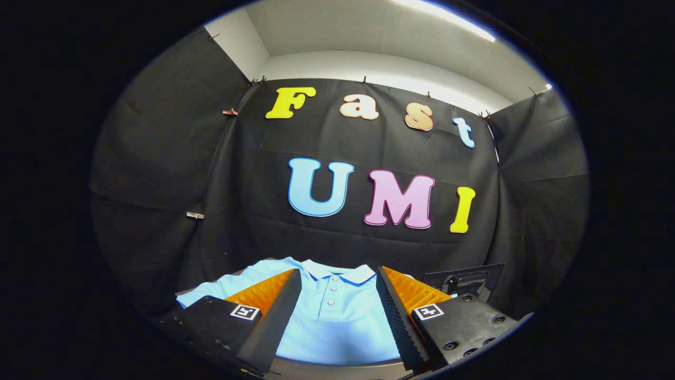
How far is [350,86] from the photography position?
3.235 feet

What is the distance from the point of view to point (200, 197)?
2.526ft

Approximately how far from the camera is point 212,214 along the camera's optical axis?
799 mm

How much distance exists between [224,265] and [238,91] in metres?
1.34

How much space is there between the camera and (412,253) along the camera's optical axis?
83.0cm

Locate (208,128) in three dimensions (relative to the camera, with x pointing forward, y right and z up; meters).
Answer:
(0.723, -0.789, 0.470)

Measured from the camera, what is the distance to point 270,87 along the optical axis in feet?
3.13

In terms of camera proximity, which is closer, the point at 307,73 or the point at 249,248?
the point at 249,248

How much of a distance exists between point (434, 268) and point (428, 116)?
3.734 ft

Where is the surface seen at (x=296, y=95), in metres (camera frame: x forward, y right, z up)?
(0.952, -0.302, 0.792)

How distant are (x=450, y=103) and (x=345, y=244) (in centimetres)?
147.5

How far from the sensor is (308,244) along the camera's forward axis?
0.83m

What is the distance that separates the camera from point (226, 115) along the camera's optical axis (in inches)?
32.72

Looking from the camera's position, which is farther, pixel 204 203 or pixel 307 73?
pixel 307 73

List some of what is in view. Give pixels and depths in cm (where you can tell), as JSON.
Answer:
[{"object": "light blue polo shirt", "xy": [337, 322], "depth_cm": 19.2}, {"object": "strip light", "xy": [448, 16]}, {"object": "worktop", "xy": [343, 366]}]

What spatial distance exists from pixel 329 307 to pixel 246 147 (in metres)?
1.01

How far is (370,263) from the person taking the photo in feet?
2.68
